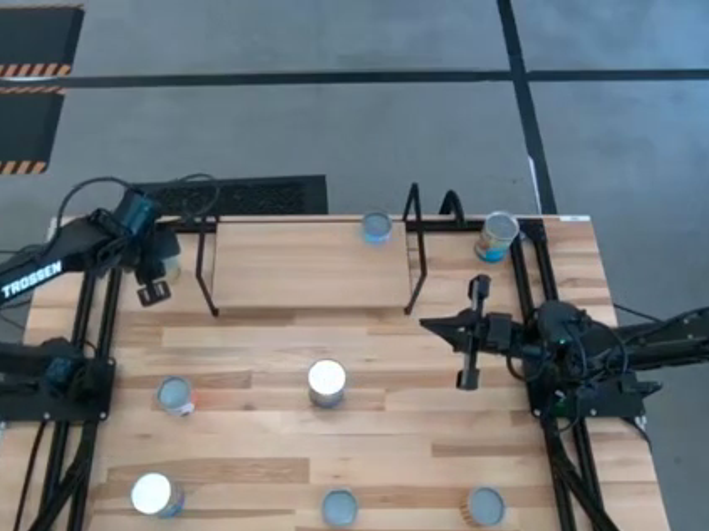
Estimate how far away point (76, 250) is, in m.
0.775
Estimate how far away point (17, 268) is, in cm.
72.1
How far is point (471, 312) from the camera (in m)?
0.836
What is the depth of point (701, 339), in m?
0.750
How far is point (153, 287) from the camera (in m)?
0.971
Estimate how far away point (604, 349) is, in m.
0.811
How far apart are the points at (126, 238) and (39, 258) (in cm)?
13.6
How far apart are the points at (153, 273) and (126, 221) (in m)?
0.146
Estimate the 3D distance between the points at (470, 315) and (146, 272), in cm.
57.4
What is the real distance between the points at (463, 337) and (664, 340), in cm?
28.4
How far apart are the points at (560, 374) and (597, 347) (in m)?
0.113
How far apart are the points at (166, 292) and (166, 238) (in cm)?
9.8
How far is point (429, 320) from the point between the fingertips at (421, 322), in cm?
1.4
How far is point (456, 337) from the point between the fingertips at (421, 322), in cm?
5.9
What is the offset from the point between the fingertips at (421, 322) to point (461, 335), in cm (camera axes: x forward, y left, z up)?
-2.5, -5.7, -2.0
